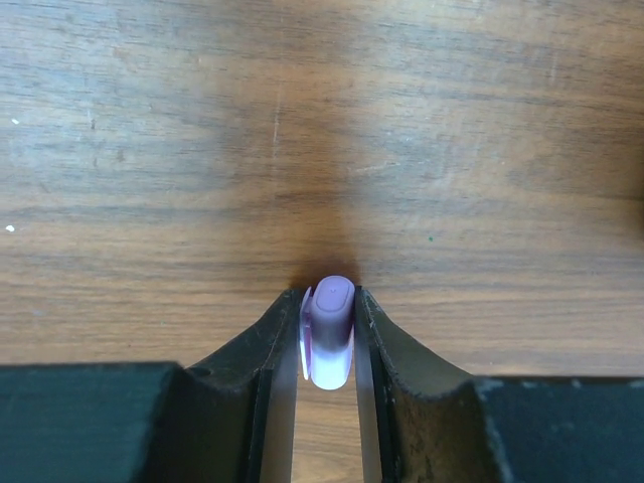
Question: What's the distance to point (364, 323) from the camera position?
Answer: I'd say 10.6 centimeters.

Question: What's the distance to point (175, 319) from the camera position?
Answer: I'd say 15.4 centimeters.

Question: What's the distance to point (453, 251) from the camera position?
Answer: I'd say 14.7 centimeters.

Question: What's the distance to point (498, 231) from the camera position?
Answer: I'd say 14.3 centimeters.

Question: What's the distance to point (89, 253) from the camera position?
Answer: I'd say 13.3 centimeters.

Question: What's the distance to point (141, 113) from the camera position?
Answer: I'd say 10.8 centimeters.

